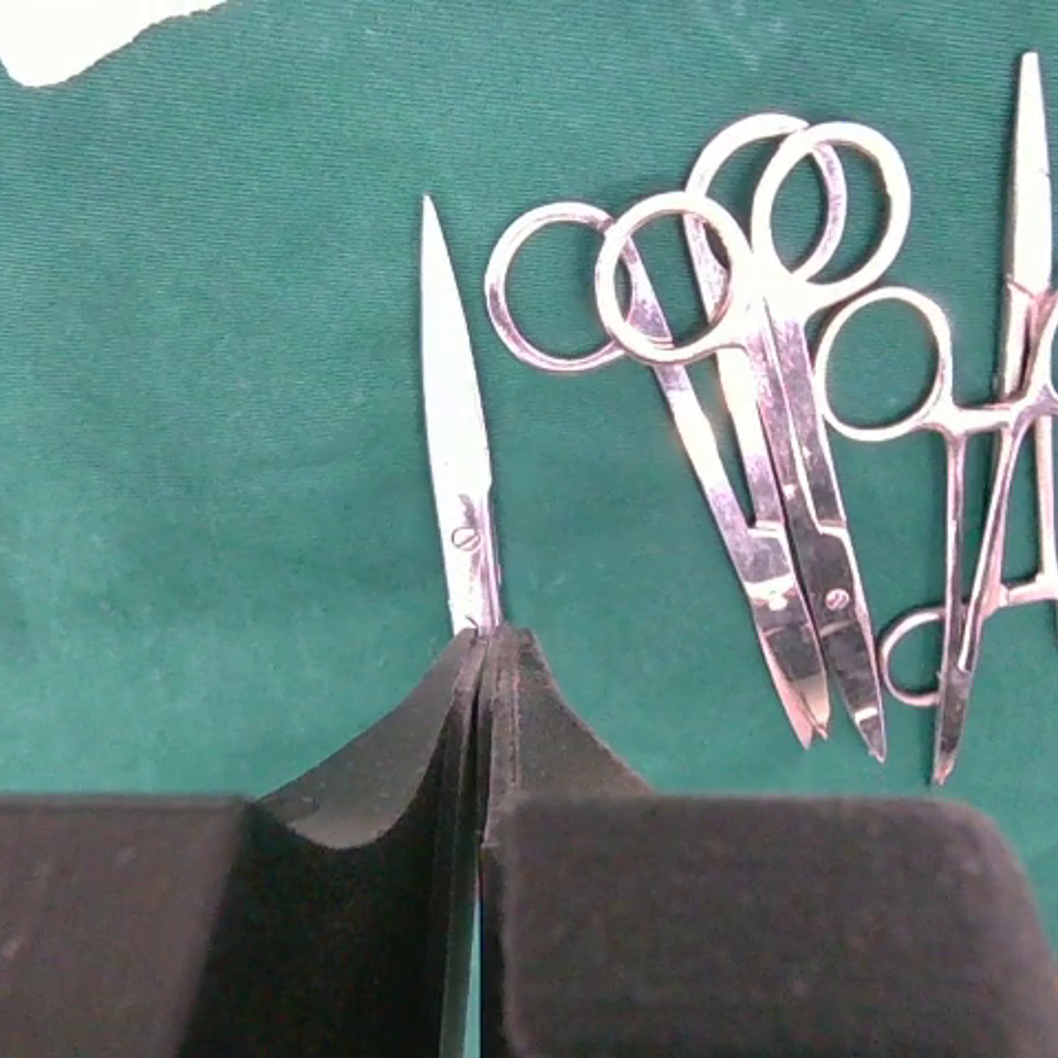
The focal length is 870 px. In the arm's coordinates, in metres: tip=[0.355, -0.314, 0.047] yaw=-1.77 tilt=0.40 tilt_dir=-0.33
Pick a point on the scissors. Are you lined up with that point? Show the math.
Scissors: at (1026, 408)
Going straight down, the gripper lands at: (488, 577)
Error right in the image ≈ 0.098 m
Error up in the image ≈ 0.035 m
Image right, in the arm's axes = (cos(yaw), sin(yaw)) = (cos(-1.77), sin(-1.77)) = (-0.198, -0.980)
Image up, in the arm's axes = (-sin(yaw), cos(yaw)) = (0.980, -0.198)
Move = error right × image right + error up × image up = 0.098 × (-0.198, -0.980) + 0.035 × (0.980, -0.198) = (0.015, -0.103) m
Target = tip + move = (0.355, -0.314) + (0.015, -0.103) = (0.370, -0.417) m
Distance to move = √(0.015² + (-0.103)²) = 0.104 m
Lined up (within 0.02 m)? 0.104 ≥ 0.02, so no
